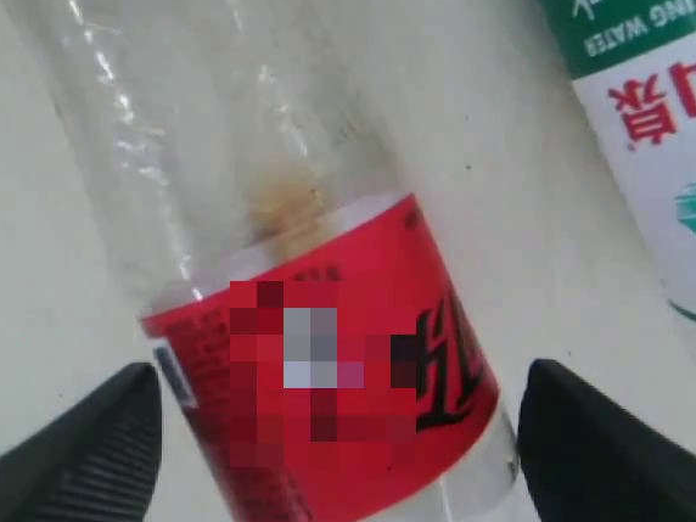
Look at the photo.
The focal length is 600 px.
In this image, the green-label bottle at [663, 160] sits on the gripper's right.
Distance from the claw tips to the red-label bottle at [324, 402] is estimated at 2.2 cm.
